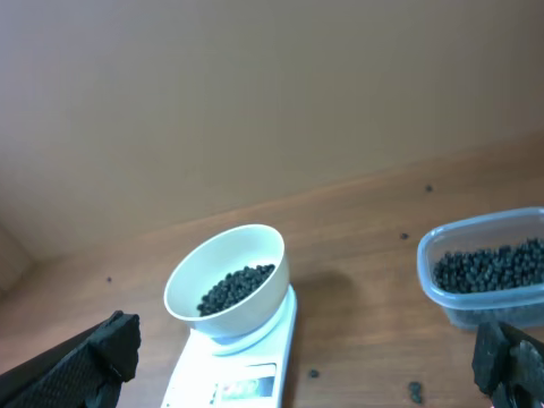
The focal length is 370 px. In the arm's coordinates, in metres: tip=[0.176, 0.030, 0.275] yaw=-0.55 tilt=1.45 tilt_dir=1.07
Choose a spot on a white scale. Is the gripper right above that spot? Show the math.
White scale: pixel (238, 380)
Where the gripper would land: below the picture
Error right in the picture ~ -0.185 m
Error up in the picture ~ 0.186 m
Picture right, in the arm's axes = (cos(yaw), sin(yaw)) = (cos(-0.55), sin(-0.55)) = (0.853, -0.523)
Picture up, in the arm's axes = (-sin(yaw), cos(yaw)) = (0.523, 0.853)
Move = error right * picture right + error up * picture up = -0.185 * (0.853, -0.523) + 0.186 * (0.523, 0.853) = (-0.061, 0.255) m
New position = tip + move = (0.176, 0.030) + (-0.061, 0.255) = (0.115, 0.285) m
Length of the move = sqrt((-0.061)**2 + 0.255**2) = 0.262 m
Lined up (within 0.02 m)? 0.262 >= 0.02, so no
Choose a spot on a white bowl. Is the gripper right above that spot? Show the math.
White bowl: pixel (228, 283)
Where the gripper would land: below the picture
Error right in the picture ~ -0.203 m
Error up in the picture ~ 0.306 m
Picture right, in the arm's axes = (cos(yaw), sin(yaw)) = (cos(-0.55), sin(-0.55)) = (0.853, -0.523)
Picture up, in the arm's axes = (-sin(yaw), cos(yaw)) = (0.523, 0.853)
Move = error right * picture right + error up * picture up = -0.203 * (0.853, -0.523) + 0.306 * (0.523, 0.853) = (-0.013, 0.367) m
New position = tip + move = (0.176, 0.030) + (-0.013, 0.367) = (0.163, 0.397) m
Length of the move = sqrt((-0.013)**2 + 0.367**2) = 0.367 m
Lined up (within 0.02 m)? 0.367 >= 0.02, so no
